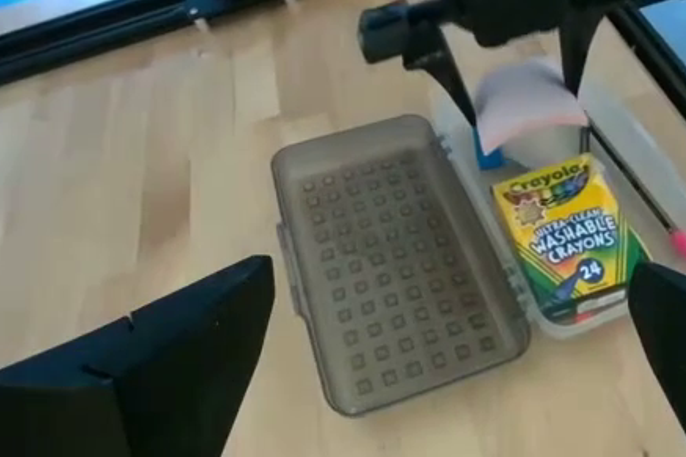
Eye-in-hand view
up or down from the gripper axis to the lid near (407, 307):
Down
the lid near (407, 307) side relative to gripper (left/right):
Left
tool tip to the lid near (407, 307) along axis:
213 millimetres
